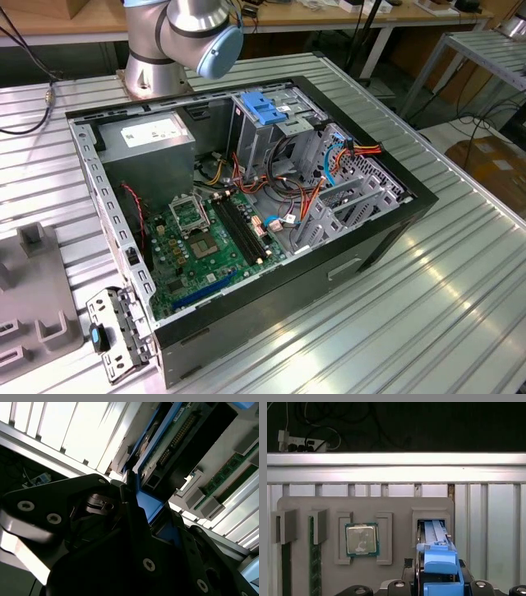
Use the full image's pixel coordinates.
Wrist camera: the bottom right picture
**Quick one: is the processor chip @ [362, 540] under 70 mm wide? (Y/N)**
Y.

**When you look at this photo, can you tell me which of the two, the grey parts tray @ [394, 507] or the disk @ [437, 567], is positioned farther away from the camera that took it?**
The grey parts tray.

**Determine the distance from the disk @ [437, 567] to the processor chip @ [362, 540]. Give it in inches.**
Approx. 6.1 in.

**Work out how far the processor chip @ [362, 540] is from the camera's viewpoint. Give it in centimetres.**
Approx. 25.5 cm.

